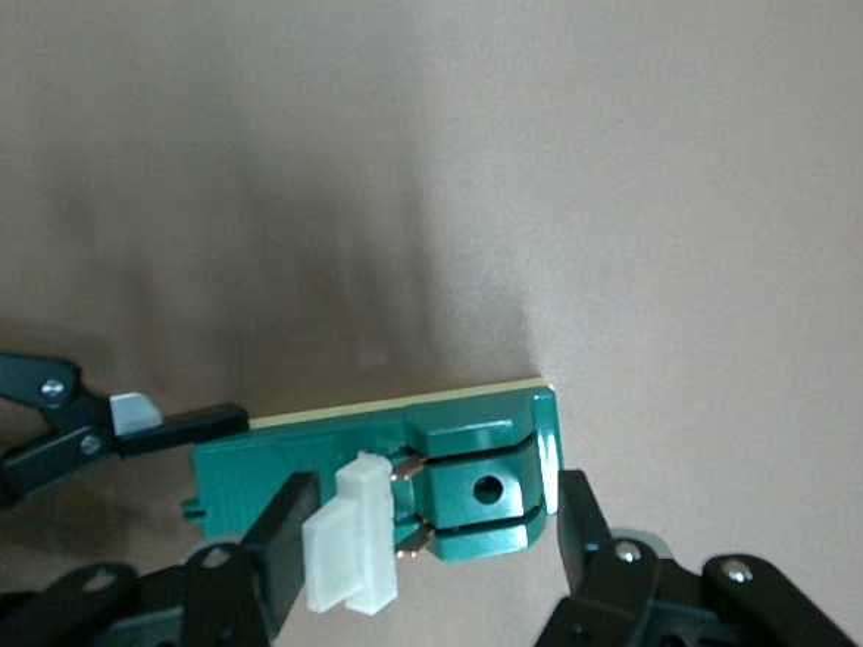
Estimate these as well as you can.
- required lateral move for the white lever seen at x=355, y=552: left
